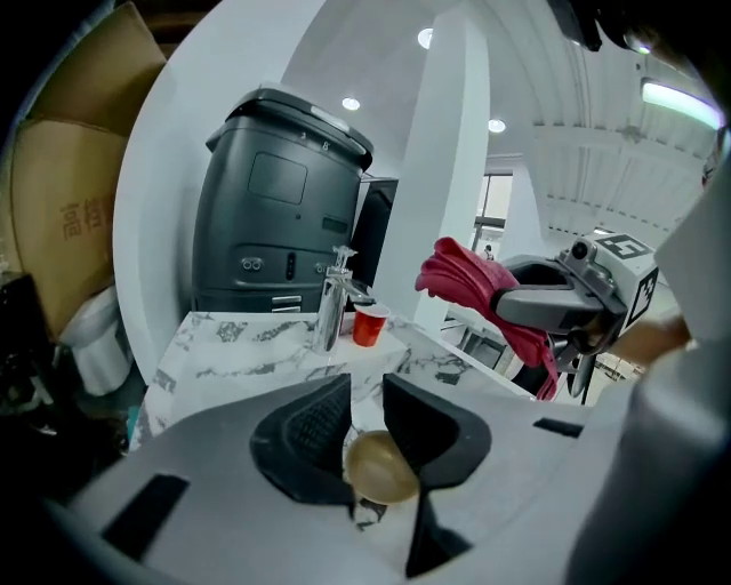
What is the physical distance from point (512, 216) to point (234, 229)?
6368 millimetres

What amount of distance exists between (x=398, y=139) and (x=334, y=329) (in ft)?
16.342

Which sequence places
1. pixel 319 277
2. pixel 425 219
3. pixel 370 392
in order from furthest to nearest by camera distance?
pixel 319 277 → pixel 425 219 → pixel 370 392

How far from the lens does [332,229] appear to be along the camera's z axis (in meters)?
0.583

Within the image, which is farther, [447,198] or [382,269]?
[382,269]

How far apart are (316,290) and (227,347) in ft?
1.314

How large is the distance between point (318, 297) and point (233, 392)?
45.3cm

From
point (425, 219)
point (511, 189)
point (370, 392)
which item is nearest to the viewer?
point (370, 392)

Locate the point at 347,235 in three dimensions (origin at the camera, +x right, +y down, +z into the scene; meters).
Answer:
(-0.077, -0.216, 0.640)

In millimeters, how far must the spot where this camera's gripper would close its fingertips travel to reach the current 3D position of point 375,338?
236

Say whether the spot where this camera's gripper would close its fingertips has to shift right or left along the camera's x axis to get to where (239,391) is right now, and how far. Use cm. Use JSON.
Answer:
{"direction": "left", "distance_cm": 18.6}

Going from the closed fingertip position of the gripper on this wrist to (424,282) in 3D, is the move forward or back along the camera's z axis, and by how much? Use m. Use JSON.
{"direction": "forward", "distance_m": 0.027}

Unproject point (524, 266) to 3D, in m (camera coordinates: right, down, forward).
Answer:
(0.158, -0.026, 0.138)

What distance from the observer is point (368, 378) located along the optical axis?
0.330 meters

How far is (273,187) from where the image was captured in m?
0.402

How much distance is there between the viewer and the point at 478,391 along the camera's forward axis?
25.6cm

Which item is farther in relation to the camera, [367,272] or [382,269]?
[367,272]

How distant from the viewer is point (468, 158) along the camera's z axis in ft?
1.444

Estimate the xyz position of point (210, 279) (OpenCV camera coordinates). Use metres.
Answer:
(-0.432, -0.036, 0.379)

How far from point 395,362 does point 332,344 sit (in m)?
0.159

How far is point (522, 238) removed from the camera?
388.7cm

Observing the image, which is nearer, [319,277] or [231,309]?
[231,309]

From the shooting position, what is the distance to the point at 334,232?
0.592m

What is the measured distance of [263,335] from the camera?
0.265 meters

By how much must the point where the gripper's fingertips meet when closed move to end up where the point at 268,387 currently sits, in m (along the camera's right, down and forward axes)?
(-0.151, 0.086, 0.103)

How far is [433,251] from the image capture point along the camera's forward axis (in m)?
0.488

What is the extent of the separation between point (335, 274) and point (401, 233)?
1.396ft
